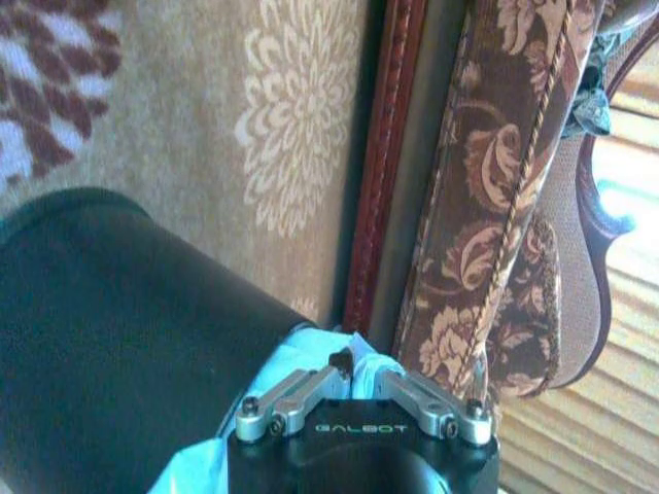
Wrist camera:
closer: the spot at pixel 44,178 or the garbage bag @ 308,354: garbage bag @ 308,354
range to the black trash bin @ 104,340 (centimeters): 24.1
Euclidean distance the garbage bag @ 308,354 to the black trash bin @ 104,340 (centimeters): 14.9
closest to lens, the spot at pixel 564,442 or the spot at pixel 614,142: spot at pixel 614,142
